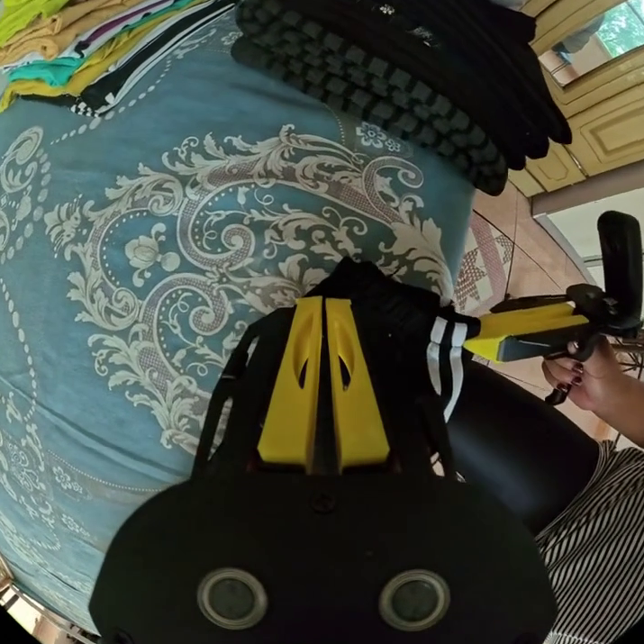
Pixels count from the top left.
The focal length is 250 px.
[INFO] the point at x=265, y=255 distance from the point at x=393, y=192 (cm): 17.5
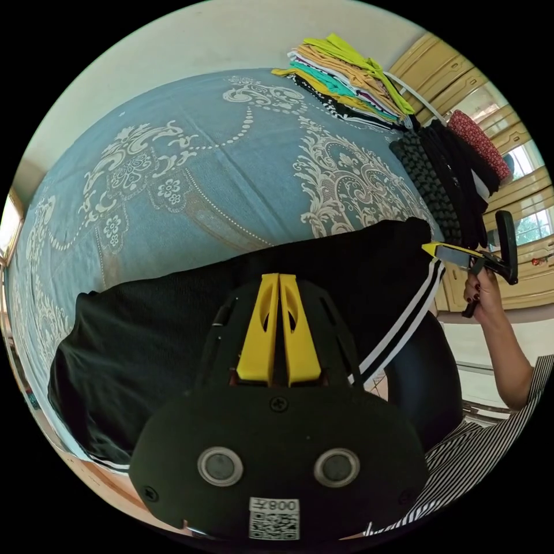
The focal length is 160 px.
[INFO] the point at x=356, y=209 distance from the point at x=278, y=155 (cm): 18.0
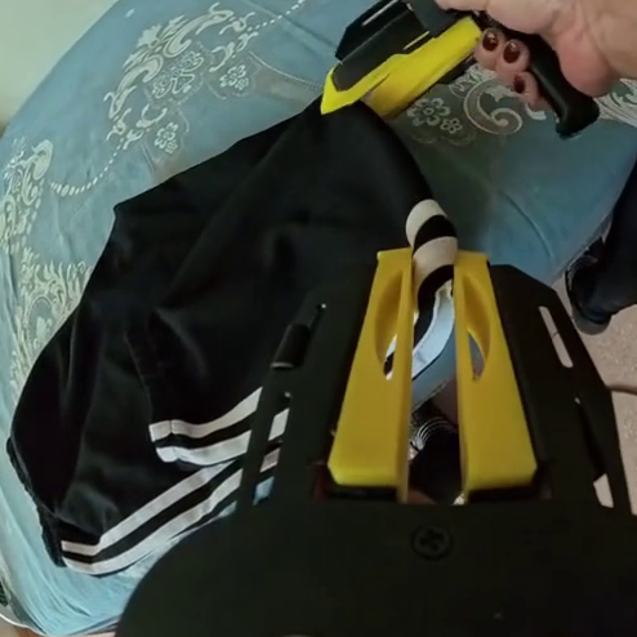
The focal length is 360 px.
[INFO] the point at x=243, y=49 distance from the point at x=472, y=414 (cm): 56.7
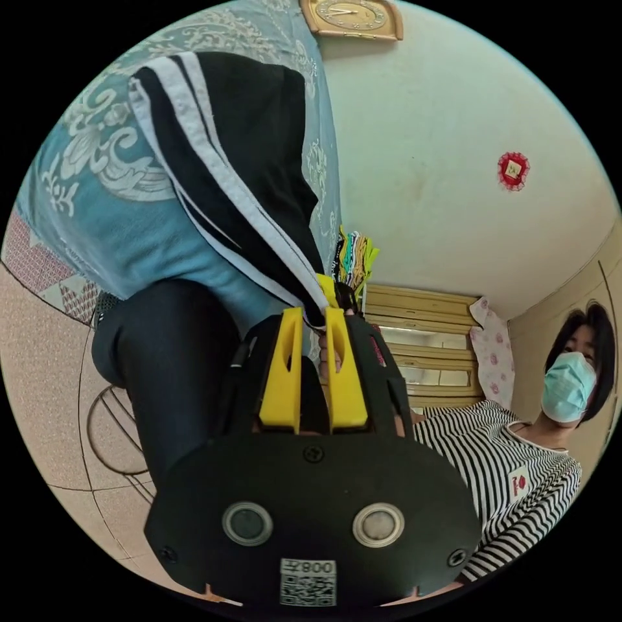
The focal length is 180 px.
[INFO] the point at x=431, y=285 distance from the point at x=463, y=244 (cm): 68.2
